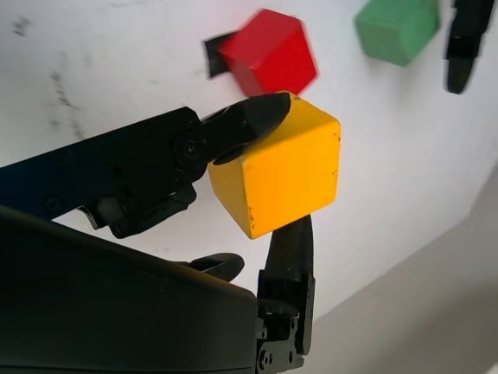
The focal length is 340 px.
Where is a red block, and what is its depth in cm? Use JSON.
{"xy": [272, 50], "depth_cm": 22.3}
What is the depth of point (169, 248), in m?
0.351
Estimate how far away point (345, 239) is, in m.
0.556
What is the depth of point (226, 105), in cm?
28.7
